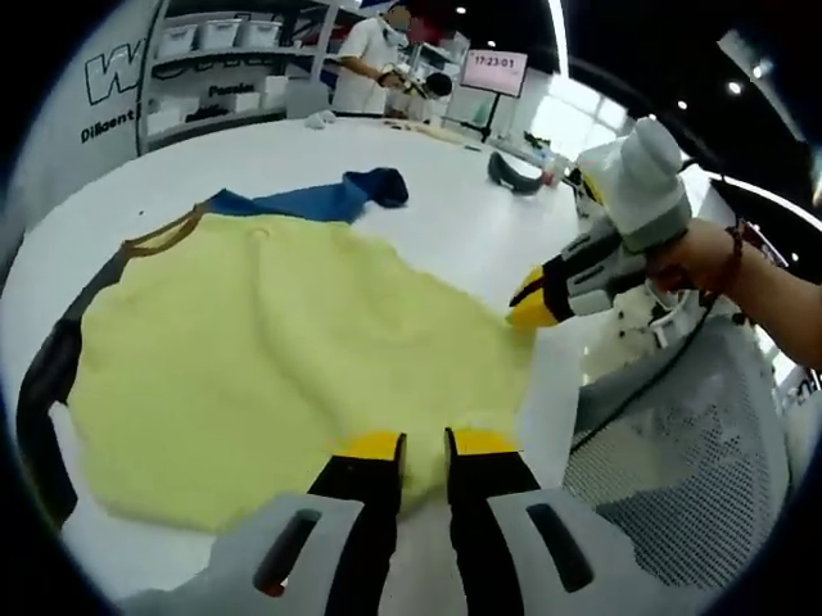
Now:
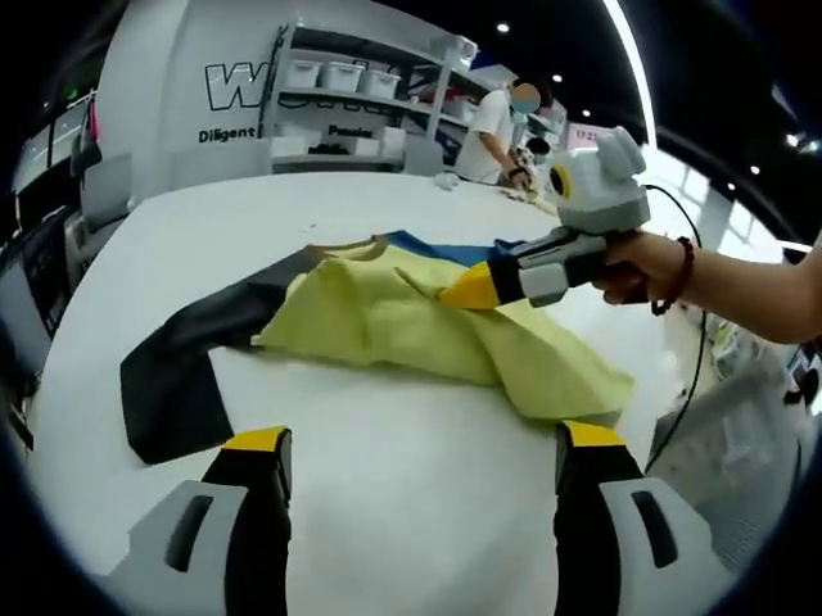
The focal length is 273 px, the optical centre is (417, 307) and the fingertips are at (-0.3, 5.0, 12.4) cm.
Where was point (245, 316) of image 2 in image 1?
[59, 365]
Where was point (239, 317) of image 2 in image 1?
[56, 368]
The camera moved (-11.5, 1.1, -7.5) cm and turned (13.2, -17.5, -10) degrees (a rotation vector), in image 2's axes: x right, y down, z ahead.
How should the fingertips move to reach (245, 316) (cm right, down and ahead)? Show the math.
Match in image 1: (59, 365)
Lens distortion: too large to triangulate
Depth by eye ≈ 21.4 cm
Right of the camera ≈ -15.6 cm
Down from the camera ≈ 0.8 cm
From the fingertips = (right, down, depth) - fingertips = (-15.6, 0.8, 21.4) - (-0.3, 5.0, 12.4) = (-15.3, -4.2, 9.0) cm
Would closing now pinch that exact spot? no
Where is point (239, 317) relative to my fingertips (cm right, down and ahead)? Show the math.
Match in image 1: (56, 368)
Lens distortion: too large to triangulate
Depth by eye ≈ 21.1 cm
Right of the camera ≈ -16.2 cm
Down from the camera ≈ 0.9 cm
From the fingertips = (right, down, depth) - fingertips = (-16.2, 0.9, 21.1) - (-0.3, 5.0, 12.4) = (-15.9, -4.1, 8.7) cm
Would closing now pinch that exact spot? no
